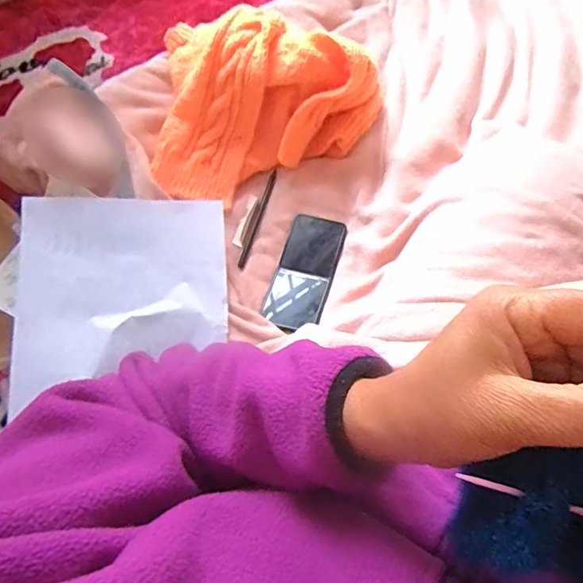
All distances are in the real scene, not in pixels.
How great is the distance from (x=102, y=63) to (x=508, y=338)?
2.812ft

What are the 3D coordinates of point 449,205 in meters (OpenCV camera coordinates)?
(0.182, -0.095, 0.545)

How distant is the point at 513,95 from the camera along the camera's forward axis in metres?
0.713

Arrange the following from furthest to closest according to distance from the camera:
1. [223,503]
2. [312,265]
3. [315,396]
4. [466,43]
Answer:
[466,43]
[312,265]
[223,503]
[315,396]

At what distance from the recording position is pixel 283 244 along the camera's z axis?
658 mm

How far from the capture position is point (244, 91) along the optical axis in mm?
650

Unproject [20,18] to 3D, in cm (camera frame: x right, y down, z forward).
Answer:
(-43.4, -44.4, 95.9)

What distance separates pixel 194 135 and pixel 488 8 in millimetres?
520

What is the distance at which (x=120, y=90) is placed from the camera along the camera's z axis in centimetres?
73.8

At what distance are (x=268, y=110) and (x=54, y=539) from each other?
57.4 cm

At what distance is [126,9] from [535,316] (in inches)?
37.48

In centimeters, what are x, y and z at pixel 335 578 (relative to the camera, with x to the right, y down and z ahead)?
(2.0, 12.8, 20.4)

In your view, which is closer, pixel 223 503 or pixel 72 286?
pixel 223 503

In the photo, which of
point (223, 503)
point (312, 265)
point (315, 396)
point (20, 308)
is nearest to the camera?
point (315, 396)

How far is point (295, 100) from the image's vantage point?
0.654m

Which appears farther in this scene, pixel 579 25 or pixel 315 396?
pixel 579 25

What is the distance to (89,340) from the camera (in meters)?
0.559

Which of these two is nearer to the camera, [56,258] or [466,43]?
[56,258]

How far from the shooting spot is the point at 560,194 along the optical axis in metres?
0.527

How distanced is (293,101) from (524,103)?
34.3 cm

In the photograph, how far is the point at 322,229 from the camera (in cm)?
64.7

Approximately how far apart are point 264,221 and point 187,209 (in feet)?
0.320

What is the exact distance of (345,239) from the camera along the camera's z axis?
646 millimetres
